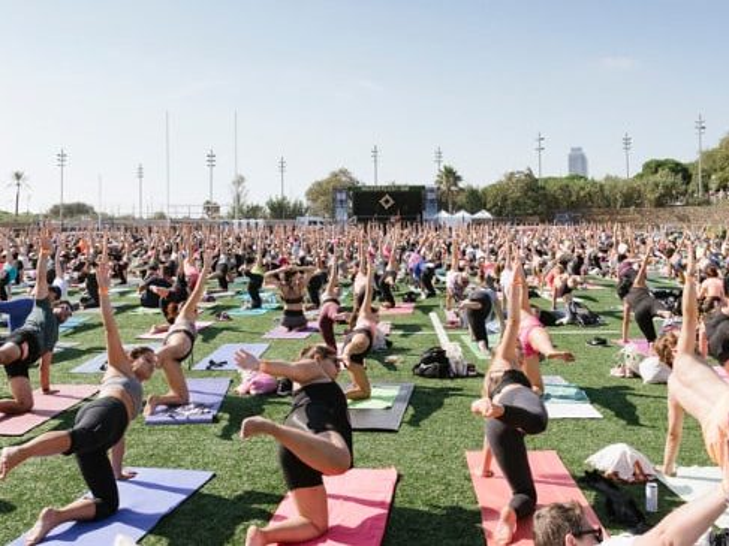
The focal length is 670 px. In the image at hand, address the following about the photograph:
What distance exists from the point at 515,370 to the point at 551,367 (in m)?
6.07

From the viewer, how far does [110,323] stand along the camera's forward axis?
5.82m

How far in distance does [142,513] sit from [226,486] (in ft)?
2.99

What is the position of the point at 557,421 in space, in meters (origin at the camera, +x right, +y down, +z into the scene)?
(2.33, 1.79, 8.13)

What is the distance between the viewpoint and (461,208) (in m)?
78.1

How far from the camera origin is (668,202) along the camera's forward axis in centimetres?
7287

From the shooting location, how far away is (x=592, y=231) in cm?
3936

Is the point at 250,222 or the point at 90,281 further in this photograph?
the point at 250,222

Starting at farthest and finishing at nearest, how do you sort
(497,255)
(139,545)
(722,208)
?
(722,208), (497,255), (139,545)

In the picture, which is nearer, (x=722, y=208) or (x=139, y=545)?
(x=139, y=545)

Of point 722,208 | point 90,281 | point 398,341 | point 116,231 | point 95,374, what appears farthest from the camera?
point 722,208

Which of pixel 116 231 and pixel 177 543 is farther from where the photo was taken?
pixel 116 231

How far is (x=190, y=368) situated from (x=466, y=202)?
68.2 m

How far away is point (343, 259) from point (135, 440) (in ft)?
58.2

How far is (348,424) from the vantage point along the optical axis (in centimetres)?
503

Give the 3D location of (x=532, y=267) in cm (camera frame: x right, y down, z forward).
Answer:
(565, -20, 2266)

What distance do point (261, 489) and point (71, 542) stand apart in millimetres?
1741

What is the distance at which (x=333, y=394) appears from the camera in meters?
5.07

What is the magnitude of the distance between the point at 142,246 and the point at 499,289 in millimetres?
23918

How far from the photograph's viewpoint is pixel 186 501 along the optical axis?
19.4 ft

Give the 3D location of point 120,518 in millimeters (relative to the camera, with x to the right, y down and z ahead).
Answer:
(-2001, 2013, 5463)

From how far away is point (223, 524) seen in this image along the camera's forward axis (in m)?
5.50

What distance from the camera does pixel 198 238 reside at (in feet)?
106
